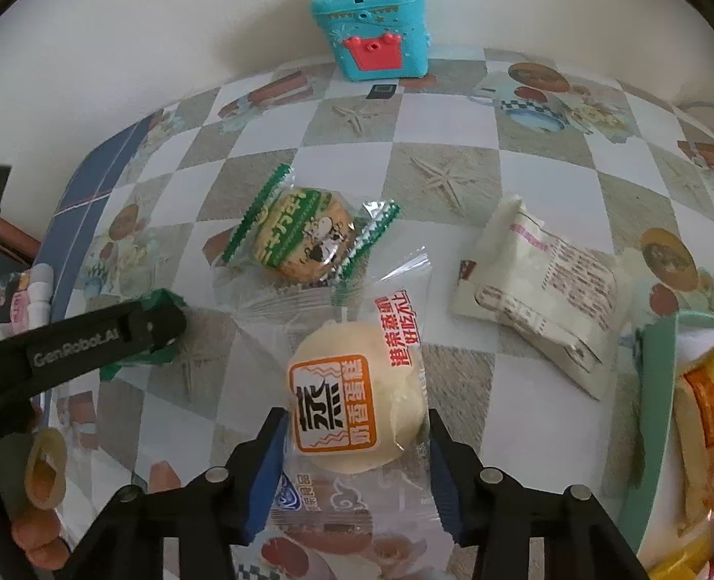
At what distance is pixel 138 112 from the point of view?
13.18 inches

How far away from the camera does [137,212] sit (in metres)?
0.24

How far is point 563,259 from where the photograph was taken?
11.8 centimetres

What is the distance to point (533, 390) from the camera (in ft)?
0.39

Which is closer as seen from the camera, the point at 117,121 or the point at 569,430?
the point at 569,430

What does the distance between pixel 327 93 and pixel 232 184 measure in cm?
11.1

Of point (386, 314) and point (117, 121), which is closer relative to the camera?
point (386, 314)

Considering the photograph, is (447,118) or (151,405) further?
(447,118)

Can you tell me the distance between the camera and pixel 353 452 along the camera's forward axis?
0.09 m

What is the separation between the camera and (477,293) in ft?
0.41

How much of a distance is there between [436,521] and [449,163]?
0.616 ft

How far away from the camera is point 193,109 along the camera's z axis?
0.28m

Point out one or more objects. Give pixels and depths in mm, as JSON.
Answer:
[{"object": "steamed cake", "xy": [358, 412], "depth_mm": 91}]

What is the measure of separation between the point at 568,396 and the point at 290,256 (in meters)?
0.15

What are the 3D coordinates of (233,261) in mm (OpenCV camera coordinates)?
(-75, -19, 183)

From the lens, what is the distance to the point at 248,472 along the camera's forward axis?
7.2 centimetres

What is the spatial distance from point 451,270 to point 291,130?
0.16m

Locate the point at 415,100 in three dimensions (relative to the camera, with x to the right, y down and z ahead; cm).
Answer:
(4.3, -14.2, 20.0)
